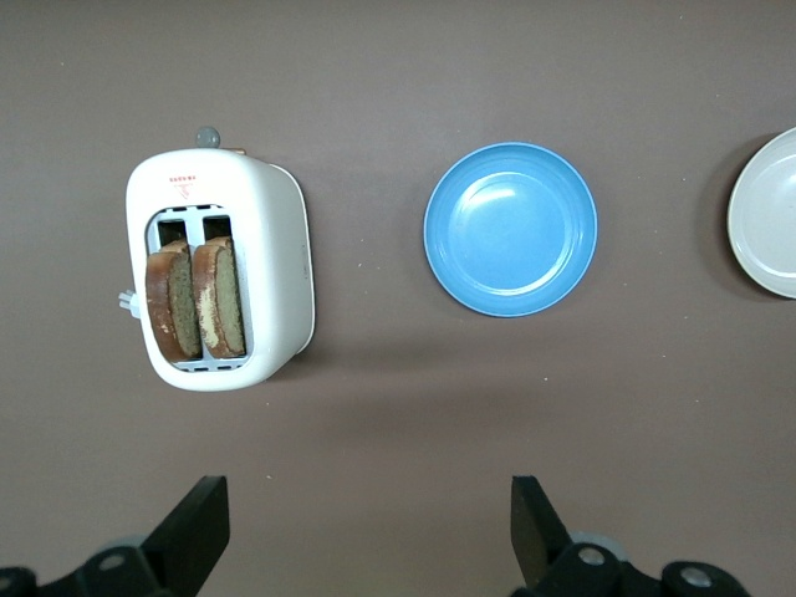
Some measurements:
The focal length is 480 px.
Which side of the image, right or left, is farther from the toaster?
Right.
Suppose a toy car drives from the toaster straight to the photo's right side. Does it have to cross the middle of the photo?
Yes.
